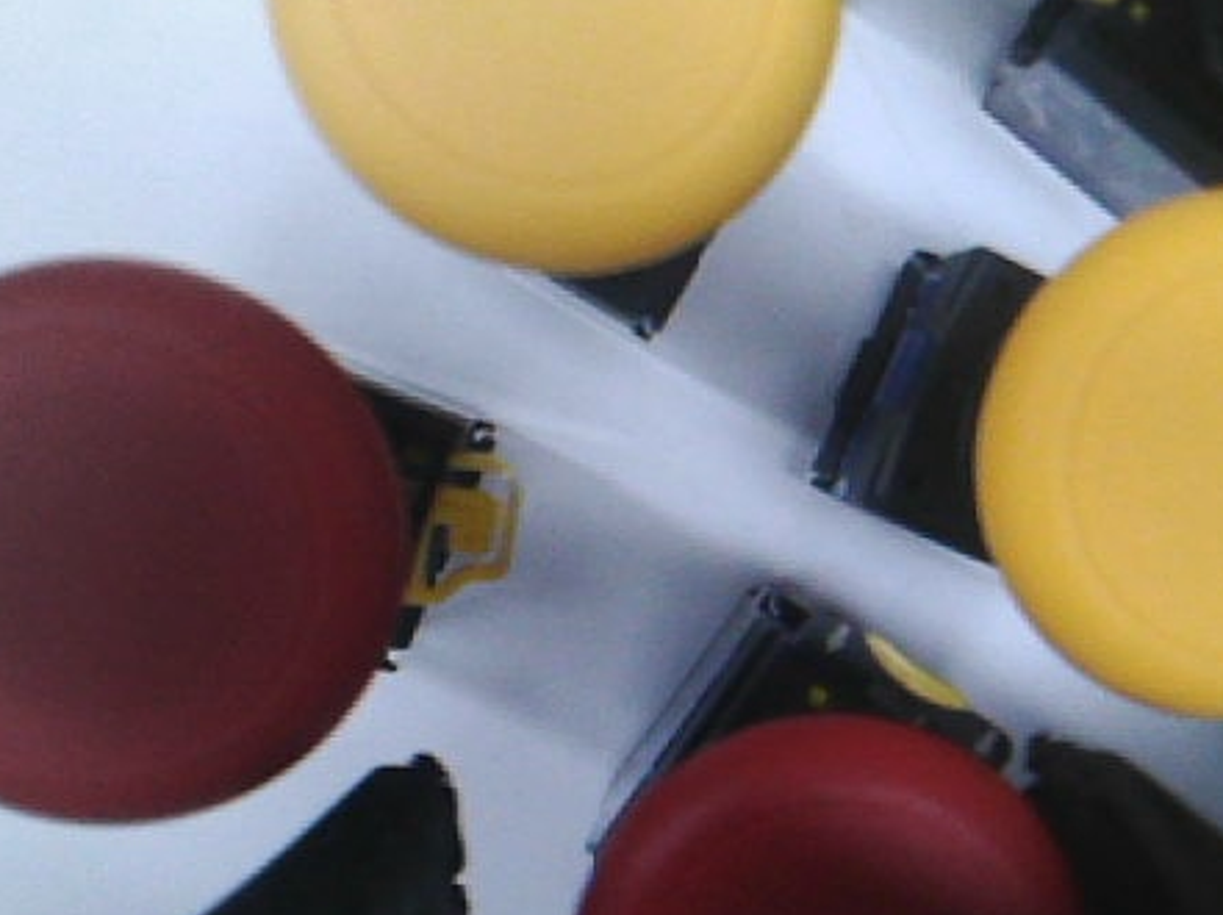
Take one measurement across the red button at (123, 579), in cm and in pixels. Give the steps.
Real size: about 3.7 cm
Edge pixels: (123, 262), (123, 816)
Apparent size = 816 - 262 = 554 px
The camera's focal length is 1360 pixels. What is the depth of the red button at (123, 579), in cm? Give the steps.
Distance from the camera = focal length * real size / apparent size = 1360 * 3.7 / 554 = 9.1 cm
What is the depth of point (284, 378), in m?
0.090
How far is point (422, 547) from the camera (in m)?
0.130
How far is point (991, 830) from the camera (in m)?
0.099
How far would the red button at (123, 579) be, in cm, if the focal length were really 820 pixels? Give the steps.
Distance from the camera = focal length * real size / apparent size = 820 * 3.7 / 554 = 5.5 cm
